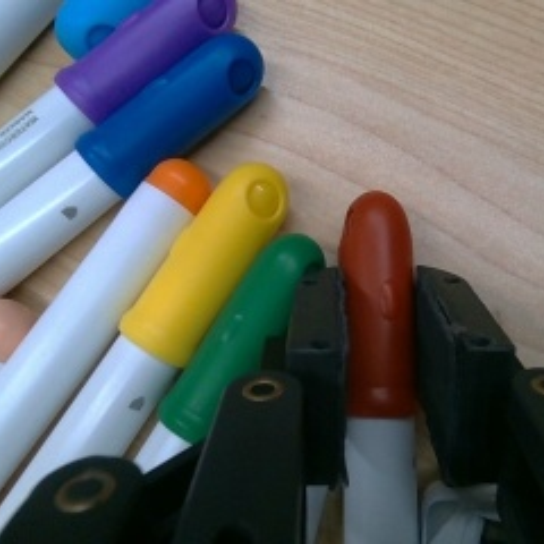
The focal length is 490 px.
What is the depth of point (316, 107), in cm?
12.5
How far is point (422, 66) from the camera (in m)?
0.127
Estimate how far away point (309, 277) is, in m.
0.087
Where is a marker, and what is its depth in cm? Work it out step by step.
Position in the image: (207, 87)
Edge pixels: (25, 190), (66, 242)
Span in pixels = √((66 − 25)² + (242 − 190)²) = 66 px
Actual span ≈ 1.4 cm
Distance from the camera = focal length × actual span / span in pixels = 490 × 1.4 / 66 = 10.4 cm
